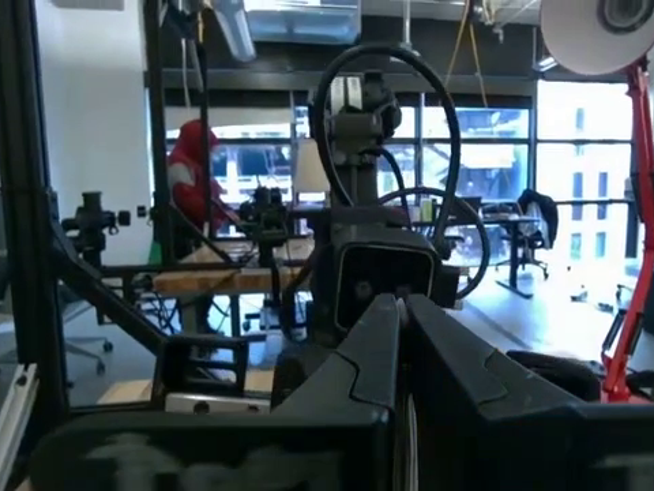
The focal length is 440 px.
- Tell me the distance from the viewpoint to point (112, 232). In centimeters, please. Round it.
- 180 cm from the camera.
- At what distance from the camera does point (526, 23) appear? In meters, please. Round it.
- Depth: 4.45 m.
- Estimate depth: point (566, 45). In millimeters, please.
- Somewhere near 444 mm.
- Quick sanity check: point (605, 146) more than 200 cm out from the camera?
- Yes
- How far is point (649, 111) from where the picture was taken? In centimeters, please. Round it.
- Roughly 48 cm.
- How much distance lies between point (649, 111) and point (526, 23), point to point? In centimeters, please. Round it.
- Roughly 485 cm in a straight line.
